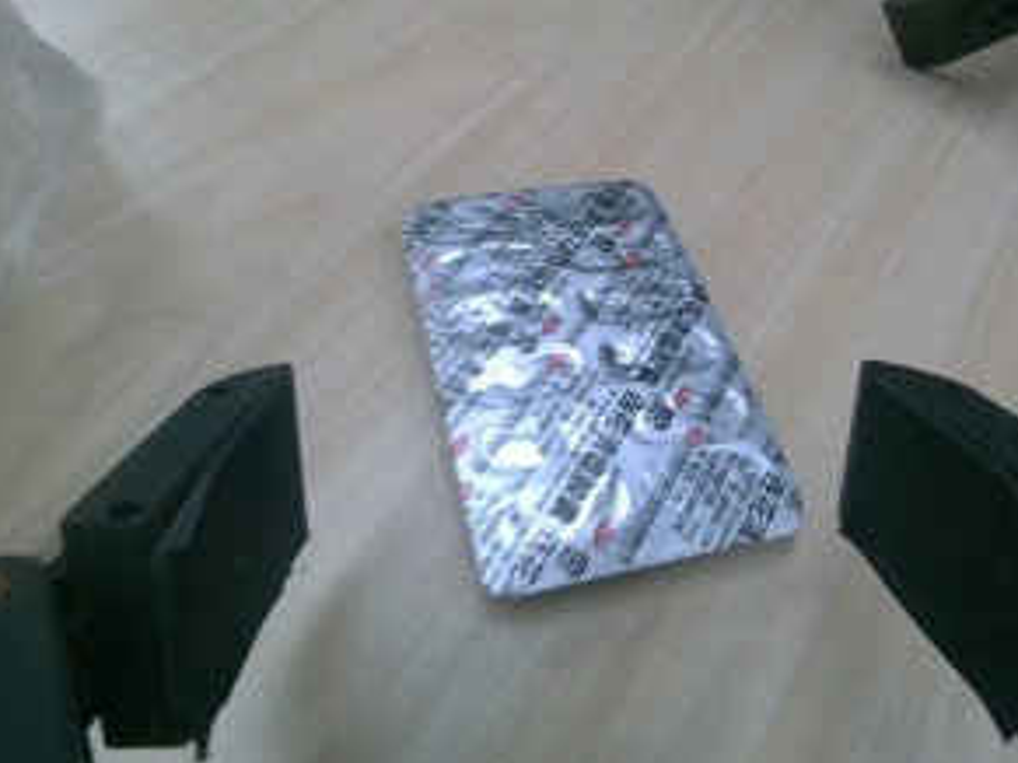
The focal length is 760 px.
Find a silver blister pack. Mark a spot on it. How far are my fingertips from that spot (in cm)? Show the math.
Where the fingertips would meet: at (565, 411), depth ≈ 11.4 cm
Silver blister pack: at (596, 379), depth ≈ 14.0 cm
Forward = object depth - fingertip depth = 14.0 - 11.4 = 2.6 cm
Right of the fingertips ≈ 0.8 cm
Down from the fingertips ≈ -0.4 cm
Distance = √(forward² + right² + down²) = √(2.6² + 0.8² + (-0.4)²) = 2.7 cm
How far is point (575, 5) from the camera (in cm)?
22.4
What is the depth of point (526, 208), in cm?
16.4
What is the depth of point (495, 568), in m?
0.12
